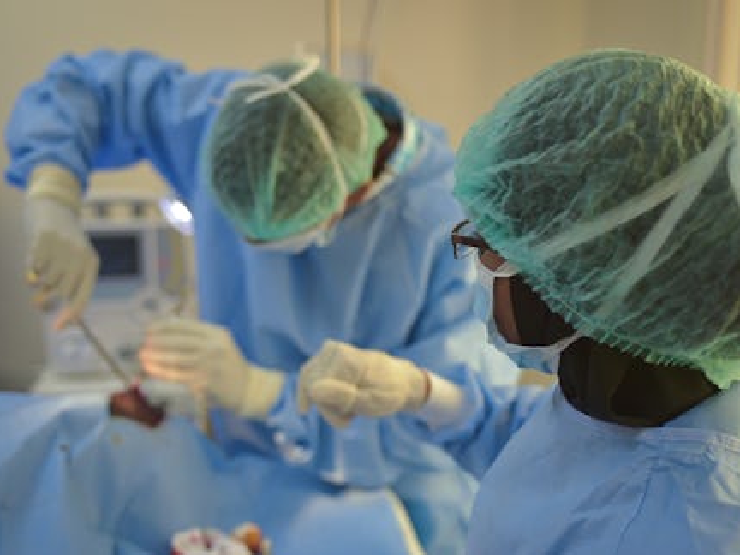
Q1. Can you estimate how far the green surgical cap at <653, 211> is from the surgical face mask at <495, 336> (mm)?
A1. 191

